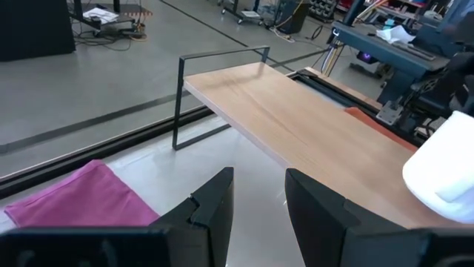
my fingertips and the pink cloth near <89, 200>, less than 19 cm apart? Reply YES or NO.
NO
